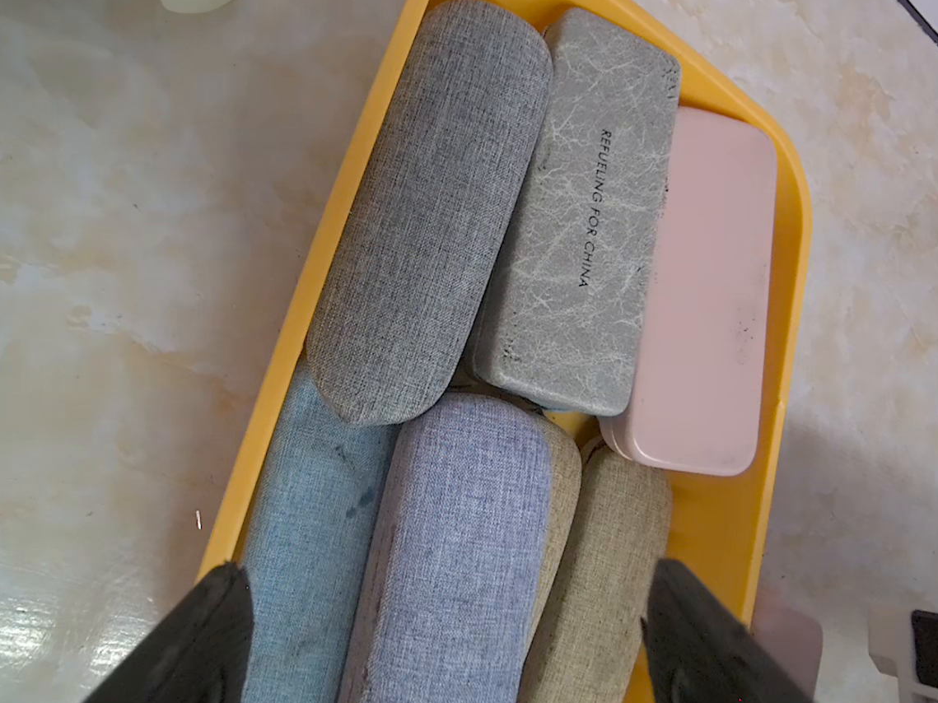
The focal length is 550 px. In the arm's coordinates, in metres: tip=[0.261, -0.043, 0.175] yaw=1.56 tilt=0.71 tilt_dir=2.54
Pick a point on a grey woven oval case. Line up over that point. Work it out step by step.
Grey woven oval case: at (453, 150)
Where the gripper would land: (292, 467)
Error right in the picture ≈ 0.047 m
Error up in the picture ≈ 0.109 m
Picture right, in the arm's axes = (cos(yaw), sin(yaw)) = (cos(1.56), sin(1.56)) = (0.011, 1.000)
Picture up, in the arm's axes = (-sin(yaw), cos(yaw)) = (-1.000, 0.011)
Move = error right * picture right + error up * picture up = 0.047 * (0.011, 1.000) + 0.109 * (-1.000, 0.011) = (-0.108, 0.048) m
Goal = tip + move = (0.261, -0.043) + (-0.108, 0.048) = (0.153, 0.005) m
Length of the move = sqrt((-0.108)^2 + 0.048^2) = 0.118 m
Lined up before moving (within 0.02 m)? 0.118 >= 0.02, so no
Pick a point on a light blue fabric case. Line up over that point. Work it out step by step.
Light blue fabric case: at (315, 503)
Where the gripper would land: (292, 467)
Error right in the picture ≈ 0.009 m
Error up in the picture ≈ -0.014 m
Picture right, in the arm's axes = (cos(yaw), sin(yaw)) = (cos(1.56), sin(1.56)) = (0.011, 1.000)
Picture up, in the arm's axes = (-sin(yaw), cos(yaw)) = (-1.000, 0.011)
Move = error right * picture right + error up * picture up = 0.009 * (0.011, 1.000) + (-0.014) * (-1.000, 0.011) = (0.014, 0.009) m
Goal = tip + move = (0.261, -0.043) + (0.014, 0.009) = (0.275, -0.034) m
Length of the move = sqrt(0.014^2 + 0.009^2) = 0.017 m
Lined up before moving (within 0.02 m)? 0.017 < 0.02, so yes
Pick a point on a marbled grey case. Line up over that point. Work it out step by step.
Marbled grey case: at (557, 328)
Where the gripper would land: (292, 467)
Error right in the picture ≈ 0.096 m
Error up in the picture ≈ 0.048 m
Picture right, in the arm's axes = (cos(yaw), sin(yaw)) = (cos(1.56), sin(1.56)) = (0.011, 1.000)
Picture up, in the arm's axes = (-sin(yaw), cos(yaw)) = (-1.000, 0.011)
Move = error right * picture right + error up * picture up = 0.096 * (0.011, 1.000) + 0.048 * (-1.000, 0.011) = (-0.047, 0.097) m
Goal = tip + move = (0.261, -0.043) + (-0.047, 0.097) = (0.214, 0.054) m
Length of the move = sqrt((-0.047)^2 + 0.097^2) = 0.108 m
Lined up before moving (within 0.02 m)? 0.108 >= 0.02, so no
